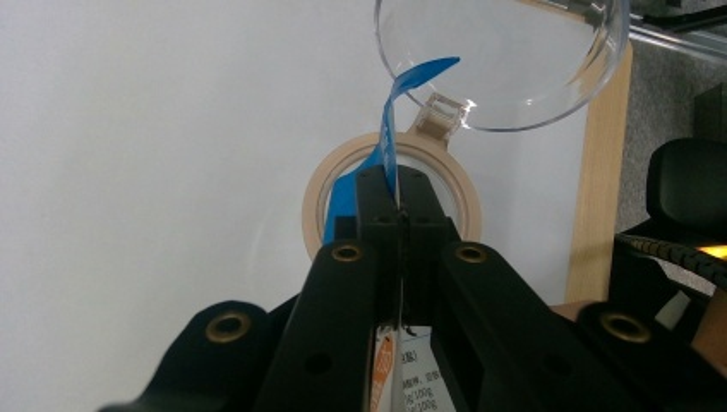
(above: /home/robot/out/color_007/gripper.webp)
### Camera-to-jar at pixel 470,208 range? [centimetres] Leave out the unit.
16.9

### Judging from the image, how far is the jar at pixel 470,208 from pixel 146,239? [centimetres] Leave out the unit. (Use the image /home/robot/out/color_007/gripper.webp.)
20.4

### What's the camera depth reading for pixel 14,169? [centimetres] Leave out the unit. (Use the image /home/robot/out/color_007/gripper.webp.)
24.2

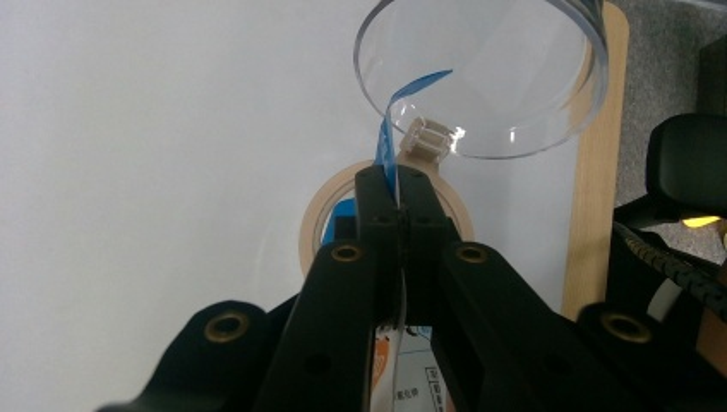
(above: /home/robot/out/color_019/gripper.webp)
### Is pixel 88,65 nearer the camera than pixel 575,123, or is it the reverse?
pixel 575,123

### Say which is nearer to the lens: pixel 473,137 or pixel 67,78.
pixel 473,137

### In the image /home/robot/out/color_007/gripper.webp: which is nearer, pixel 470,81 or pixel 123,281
pixel 470,81

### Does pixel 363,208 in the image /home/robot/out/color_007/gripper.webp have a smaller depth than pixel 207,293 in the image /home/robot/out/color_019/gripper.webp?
yes

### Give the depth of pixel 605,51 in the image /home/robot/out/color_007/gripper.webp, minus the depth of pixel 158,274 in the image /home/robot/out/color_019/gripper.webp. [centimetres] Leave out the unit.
-12.9

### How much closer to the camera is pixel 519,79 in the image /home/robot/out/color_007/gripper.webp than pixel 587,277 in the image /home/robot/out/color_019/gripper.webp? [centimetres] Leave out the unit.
12.4

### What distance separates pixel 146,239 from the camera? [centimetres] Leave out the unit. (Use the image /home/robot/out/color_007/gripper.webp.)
24.1

